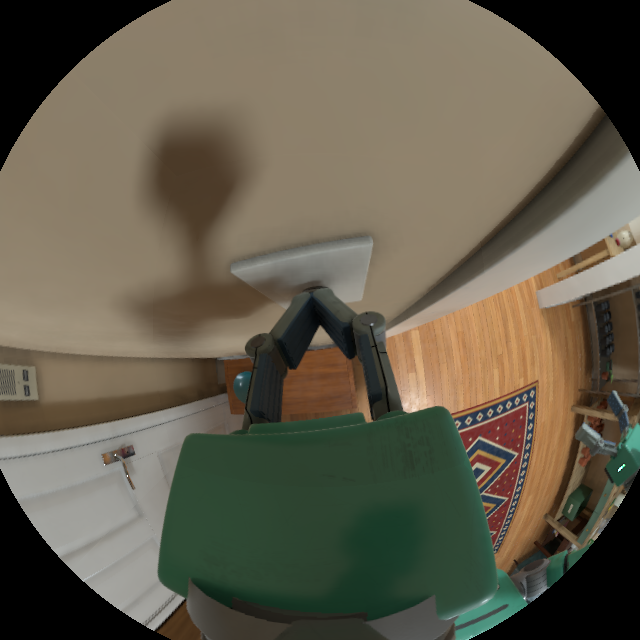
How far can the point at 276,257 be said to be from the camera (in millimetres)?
100

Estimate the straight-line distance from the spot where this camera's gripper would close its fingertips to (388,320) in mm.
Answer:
357

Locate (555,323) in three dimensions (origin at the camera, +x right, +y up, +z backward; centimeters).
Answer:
(214.0, -3.2, -106.9)

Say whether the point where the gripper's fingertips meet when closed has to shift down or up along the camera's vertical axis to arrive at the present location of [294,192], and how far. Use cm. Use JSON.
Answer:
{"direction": "up", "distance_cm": 3.9}

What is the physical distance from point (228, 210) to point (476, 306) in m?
1.64

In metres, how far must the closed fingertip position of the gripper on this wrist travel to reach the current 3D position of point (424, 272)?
0.10

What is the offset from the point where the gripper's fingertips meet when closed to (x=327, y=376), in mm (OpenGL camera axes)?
(34, -240, -740)

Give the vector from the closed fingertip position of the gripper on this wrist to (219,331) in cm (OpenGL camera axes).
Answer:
(-15.7, -2.2, -18.4)

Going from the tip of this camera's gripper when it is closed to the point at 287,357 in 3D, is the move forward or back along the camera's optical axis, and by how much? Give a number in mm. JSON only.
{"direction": "back", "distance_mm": 23}

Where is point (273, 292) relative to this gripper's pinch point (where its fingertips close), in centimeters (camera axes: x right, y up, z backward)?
(-3.1, 1.6, -2.0)

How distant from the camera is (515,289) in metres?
1.19

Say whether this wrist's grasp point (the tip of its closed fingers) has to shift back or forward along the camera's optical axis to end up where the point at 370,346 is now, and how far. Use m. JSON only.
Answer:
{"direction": "back", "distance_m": 0.047}

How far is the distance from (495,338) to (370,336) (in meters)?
1.67

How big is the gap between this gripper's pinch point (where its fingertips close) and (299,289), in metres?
0.03

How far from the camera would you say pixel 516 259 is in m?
0.09

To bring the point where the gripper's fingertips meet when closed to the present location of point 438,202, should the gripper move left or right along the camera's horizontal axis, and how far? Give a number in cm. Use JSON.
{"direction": "right", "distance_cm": 5.2}

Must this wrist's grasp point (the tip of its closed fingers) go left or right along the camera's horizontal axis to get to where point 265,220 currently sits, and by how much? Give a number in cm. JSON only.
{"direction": "left", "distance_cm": 1.9}

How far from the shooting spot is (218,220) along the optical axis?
2.69 inches

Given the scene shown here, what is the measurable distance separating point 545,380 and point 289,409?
81.88 inches

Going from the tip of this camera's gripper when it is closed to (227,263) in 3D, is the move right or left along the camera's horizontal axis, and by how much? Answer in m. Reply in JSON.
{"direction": "left", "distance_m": 0.048}
